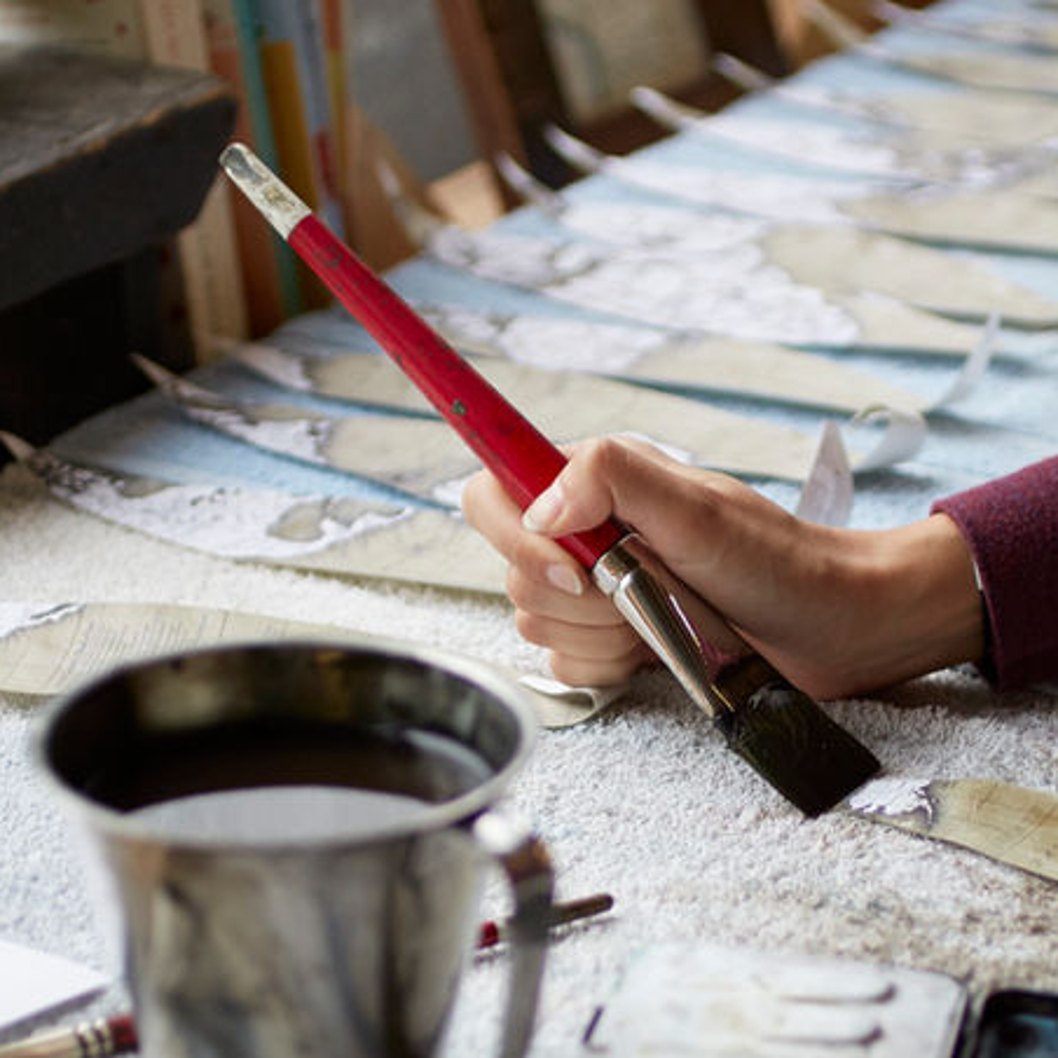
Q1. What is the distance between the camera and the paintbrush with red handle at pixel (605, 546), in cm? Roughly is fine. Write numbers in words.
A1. Ninety-one centimetres

